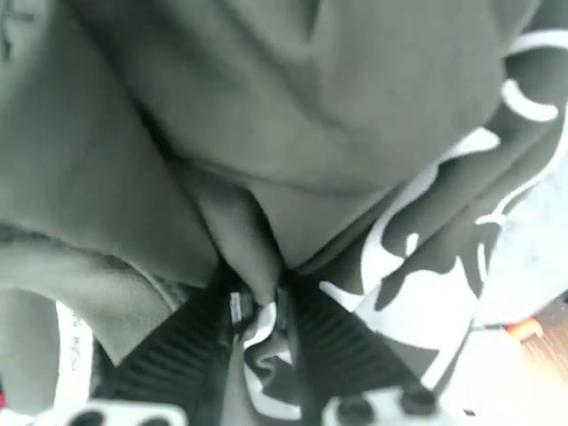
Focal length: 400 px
<question>At what distance from the camera does point (328, 324) appear? [centimeters]</question>
<answer>10.3 cm</answer>
<question>Which of the two, point (347, 406) or point (256, 287), is further from the camera?</question>
<answer>Point (256, 287)</answer>
<question>Point (232, 191) — depth? [centimeters]</question>
<answer>11.3 cm</answer>
<question>Please compute the straight-line distance between point (370, 366) and point (552, 335). [centimeters]</question>
<answer>22.0 cm</answer>
<question>camera to point (552, 252) distance pls
[centimeters]</question>
<answer>19.2 cm</answer>
